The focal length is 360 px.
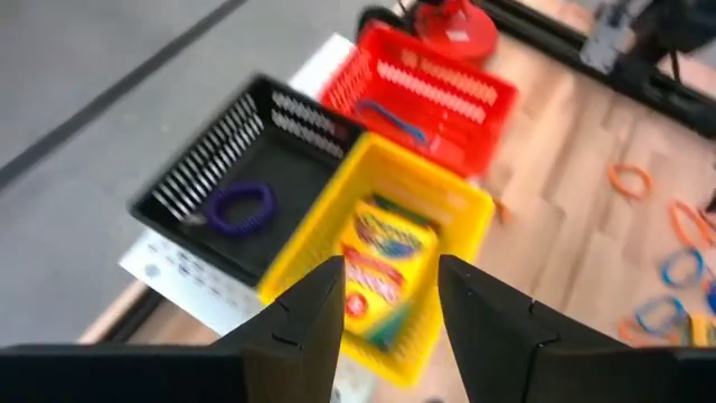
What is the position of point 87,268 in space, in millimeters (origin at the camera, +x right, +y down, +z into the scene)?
(-914, 211, 1200)

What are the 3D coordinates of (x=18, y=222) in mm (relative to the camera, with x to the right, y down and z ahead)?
(-1186, 59, 1242)

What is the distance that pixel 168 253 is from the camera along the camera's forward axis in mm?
286

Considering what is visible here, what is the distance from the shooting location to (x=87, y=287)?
3.852ft

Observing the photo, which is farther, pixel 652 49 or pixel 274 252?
pixel 652 49

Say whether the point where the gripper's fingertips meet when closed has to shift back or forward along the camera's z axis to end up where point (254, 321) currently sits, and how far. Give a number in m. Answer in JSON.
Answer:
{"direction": "back", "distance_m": 0.044}

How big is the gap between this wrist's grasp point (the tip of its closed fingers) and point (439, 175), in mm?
184

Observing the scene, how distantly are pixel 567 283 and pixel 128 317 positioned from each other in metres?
0.519

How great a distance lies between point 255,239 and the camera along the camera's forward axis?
300 mm

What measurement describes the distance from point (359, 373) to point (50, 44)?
79.21 inches

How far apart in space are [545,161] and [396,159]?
0.352 m

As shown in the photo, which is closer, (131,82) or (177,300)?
(177,300)

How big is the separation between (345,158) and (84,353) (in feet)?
0.982

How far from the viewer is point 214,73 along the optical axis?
1.596 m

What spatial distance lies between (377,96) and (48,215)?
143.4cm

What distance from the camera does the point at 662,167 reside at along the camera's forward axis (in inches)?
22.08

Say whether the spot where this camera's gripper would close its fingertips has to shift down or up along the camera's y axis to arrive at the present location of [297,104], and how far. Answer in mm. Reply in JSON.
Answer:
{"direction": "up", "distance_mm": 105}

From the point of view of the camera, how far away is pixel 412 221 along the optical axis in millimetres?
302

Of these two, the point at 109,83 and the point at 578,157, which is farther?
the point at 109,83

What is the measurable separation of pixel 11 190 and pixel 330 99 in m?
1.563

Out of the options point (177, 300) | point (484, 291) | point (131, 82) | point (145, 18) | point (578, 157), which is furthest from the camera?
point (145, 18)

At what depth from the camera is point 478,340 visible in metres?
0.079

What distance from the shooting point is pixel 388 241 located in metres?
0.286

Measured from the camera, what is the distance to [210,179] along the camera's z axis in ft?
0.997

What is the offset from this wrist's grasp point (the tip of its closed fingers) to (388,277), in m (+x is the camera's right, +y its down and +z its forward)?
(0.011, 0.035, 0.164)

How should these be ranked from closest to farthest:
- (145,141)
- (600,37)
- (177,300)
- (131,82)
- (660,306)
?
(177,300) < (660,306) < (600,37) < (145,141) < (131,82)

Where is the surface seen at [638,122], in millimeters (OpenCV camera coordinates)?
(460, -137, 595)
